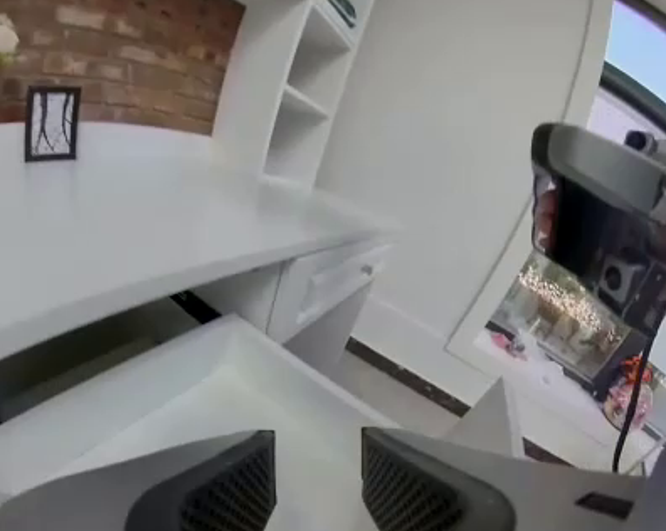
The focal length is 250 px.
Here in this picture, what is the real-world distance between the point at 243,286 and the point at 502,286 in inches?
36.70

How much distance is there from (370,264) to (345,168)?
70.2 cm

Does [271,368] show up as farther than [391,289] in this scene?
No

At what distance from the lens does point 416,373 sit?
39.26 inches

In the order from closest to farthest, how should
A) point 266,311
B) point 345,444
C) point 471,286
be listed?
point 345,444 → point 266,311 → point 471,286

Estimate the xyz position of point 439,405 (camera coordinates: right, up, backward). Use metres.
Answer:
(0.460, -0.578, -0.929)

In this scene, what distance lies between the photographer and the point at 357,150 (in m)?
1.078

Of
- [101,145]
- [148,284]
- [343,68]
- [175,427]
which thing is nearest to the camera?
[148,284]

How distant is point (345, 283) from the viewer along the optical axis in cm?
45.6

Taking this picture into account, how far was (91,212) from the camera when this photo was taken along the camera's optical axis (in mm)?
189

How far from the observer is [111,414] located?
0.525 ft

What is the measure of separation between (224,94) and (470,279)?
1104mm

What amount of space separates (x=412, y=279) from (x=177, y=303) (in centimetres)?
93.9

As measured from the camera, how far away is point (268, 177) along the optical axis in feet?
2.344

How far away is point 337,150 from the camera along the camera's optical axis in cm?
110.7

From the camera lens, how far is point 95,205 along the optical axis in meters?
0.205

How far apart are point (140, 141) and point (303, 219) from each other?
1.819ft

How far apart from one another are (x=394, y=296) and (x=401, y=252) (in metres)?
0.200

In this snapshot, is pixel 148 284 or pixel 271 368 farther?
pixel 271 368

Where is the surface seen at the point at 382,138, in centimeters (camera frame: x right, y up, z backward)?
(21.1, 53.9, -103.3)

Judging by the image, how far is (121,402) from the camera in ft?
0.554

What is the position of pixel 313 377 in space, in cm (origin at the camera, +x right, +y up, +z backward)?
(-1.9, -11.6, -24.6)
